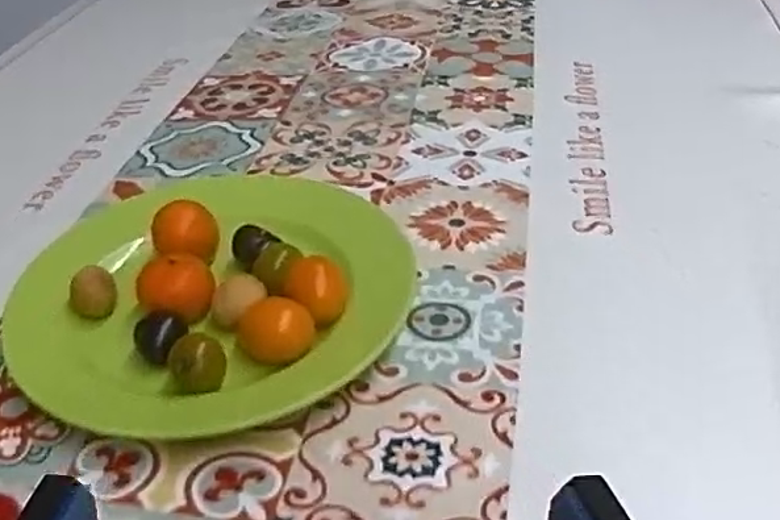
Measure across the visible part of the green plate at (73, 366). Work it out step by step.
Actual size ≈ 21.7 cm
Edges: (4, 350), (415, 263)
Apparent size = sqrt((415 - 4)^2 + (350 - 263)^2) = 420 px
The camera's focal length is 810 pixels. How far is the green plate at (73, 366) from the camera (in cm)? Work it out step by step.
Depth = focal length * actual size / apparent size = 810 * 21.7 / 420 = 41.9 cm
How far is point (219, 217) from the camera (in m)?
0.491
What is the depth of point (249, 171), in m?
0.561
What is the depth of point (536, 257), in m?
0.448
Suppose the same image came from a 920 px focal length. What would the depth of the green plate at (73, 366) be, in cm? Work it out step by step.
Depth = focal length * actual size / apparent size = 920 * 21.7 / 420 = 47.5 cm
